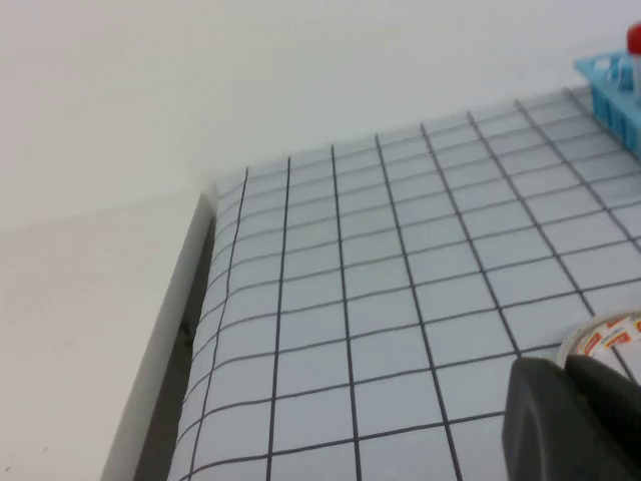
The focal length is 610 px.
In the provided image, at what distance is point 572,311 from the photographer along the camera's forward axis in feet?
1.13

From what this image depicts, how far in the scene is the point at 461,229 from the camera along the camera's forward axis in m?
0.44

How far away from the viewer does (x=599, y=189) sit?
44.2cm

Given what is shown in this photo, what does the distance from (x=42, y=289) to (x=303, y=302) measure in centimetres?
26.3

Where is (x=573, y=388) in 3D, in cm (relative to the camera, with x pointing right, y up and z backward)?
(4.0, -2.2, -9.7)

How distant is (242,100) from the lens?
0.58 m

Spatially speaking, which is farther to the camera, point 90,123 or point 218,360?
point 90,123

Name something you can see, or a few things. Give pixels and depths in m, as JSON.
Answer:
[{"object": "tape roll", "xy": [603, 336], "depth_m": 0.319}]

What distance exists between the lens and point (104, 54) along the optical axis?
1.817 feet

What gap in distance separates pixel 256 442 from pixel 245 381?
0.05 metres

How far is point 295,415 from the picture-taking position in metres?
0.33

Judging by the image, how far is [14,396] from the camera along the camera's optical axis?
1.371 feet

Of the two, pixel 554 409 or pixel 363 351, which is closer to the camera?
pixel 554 409

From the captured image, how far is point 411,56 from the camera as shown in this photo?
564 mm

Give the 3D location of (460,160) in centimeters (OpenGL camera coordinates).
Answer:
(12.0, 7.5, -53.3)

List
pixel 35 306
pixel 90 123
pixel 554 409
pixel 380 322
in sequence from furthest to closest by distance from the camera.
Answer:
pixel 90 123 → pixel 35 306 → pixel 380 322 → pixel 554 409

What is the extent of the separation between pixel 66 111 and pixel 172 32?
5.16 inches

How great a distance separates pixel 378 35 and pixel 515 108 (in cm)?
15.6
